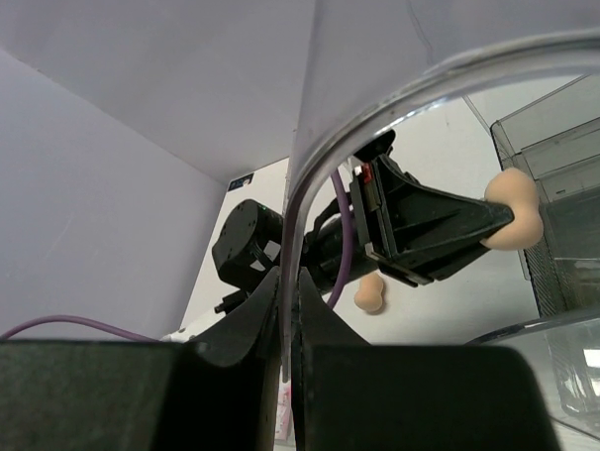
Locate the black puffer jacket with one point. No black puffer jacket in view
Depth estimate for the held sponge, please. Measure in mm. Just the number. 248
